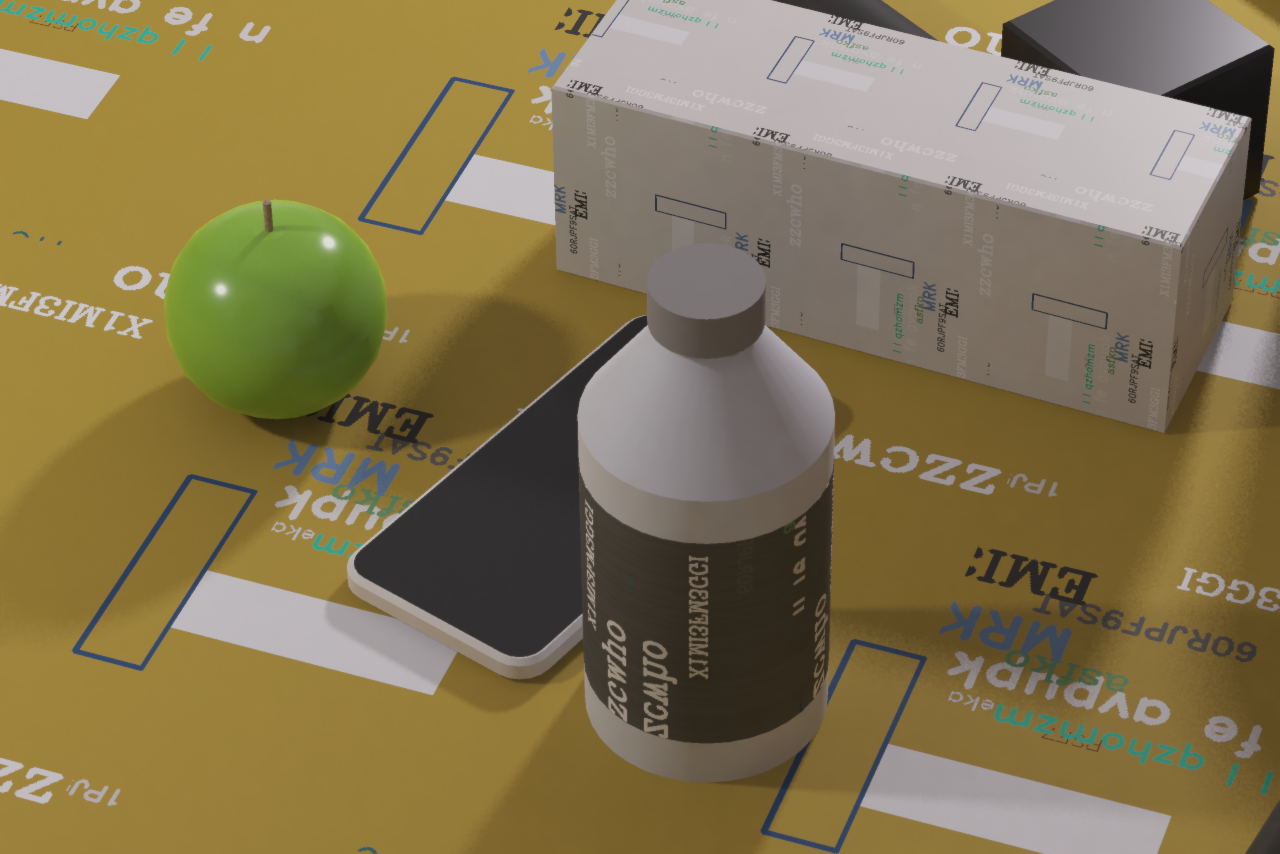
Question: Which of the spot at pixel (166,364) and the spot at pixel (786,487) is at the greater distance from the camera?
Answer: The spot at pixel (166,364)

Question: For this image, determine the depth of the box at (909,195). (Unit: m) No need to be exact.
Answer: 1.3 m

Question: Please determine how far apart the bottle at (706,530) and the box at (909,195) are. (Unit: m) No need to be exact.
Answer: 0.2 m

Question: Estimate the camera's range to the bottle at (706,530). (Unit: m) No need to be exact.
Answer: 1.1 m

